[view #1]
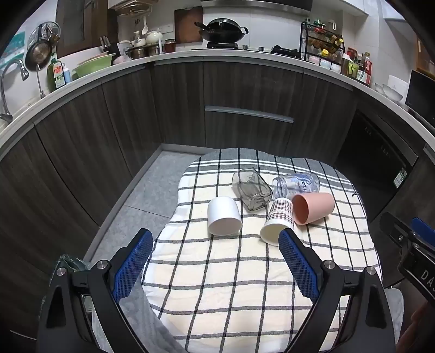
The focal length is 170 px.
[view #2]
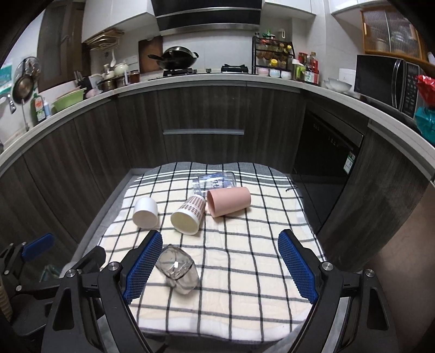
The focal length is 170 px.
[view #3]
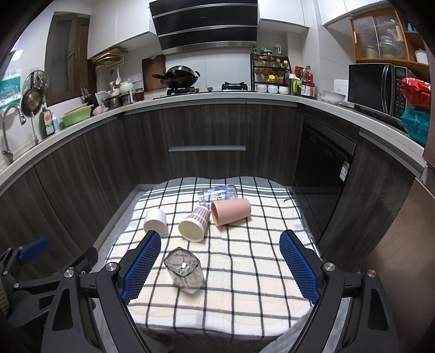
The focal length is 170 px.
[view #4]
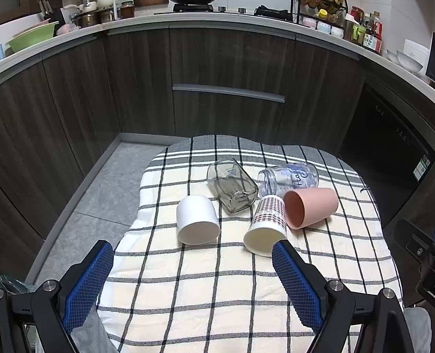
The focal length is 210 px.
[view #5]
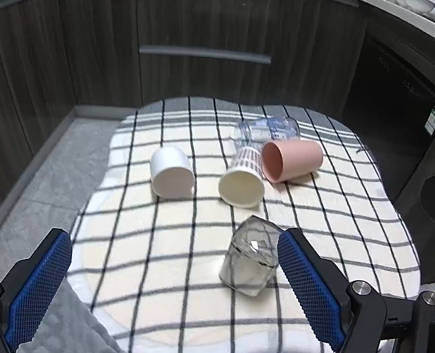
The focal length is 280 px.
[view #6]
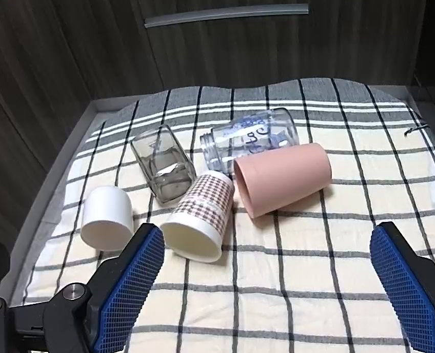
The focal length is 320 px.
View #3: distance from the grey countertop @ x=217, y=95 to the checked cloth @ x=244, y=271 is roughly 40.2 inches
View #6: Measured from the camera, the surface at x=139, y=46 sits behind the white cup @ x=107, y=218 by 31.0 inches.
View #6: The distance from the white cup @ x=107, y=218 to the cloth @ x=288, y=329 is 9.2 inches.
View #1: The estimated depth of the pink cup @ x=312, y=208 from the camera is 12.7 inches.
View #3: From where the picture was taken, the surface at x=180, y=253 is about 12.2 inches away.
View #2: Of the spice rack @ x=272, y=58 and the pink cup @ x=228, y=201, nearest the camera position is the pink cup.
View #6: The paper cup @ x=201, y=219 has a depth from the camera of 13.1 inches.
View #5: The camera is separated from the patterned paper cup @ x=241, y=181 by 16.8 inches.
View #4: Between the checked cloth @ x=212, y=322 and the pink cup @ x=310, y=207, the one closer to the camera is the checked cloth.
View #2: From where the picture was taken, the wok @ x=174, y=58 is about 37.2 inches away.
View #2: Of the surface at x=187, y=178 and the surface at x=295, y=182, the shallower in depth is the surface at x=187, y=178.
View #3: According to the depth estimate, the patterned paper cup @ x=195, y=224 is 16.4 inches from the camera.
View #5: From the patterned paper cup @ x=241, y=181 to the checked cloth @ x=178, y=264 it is 6.2 inches.
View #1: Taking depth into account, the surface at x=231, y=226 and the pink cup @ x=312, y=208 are 7.4 inches apart.
